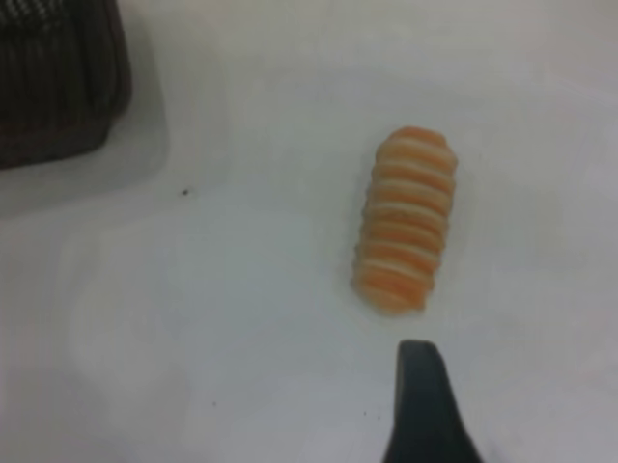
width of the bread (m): 0.063
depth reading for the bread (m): 0.414
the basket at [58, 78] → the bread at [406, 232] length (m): 0.302
